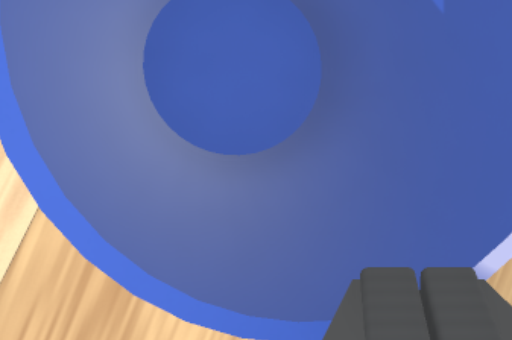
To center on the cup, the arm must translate left.
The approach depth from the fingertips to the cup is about 11.4 centimeters.
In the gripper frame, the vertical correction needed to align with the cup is 0.6 centimeters up.
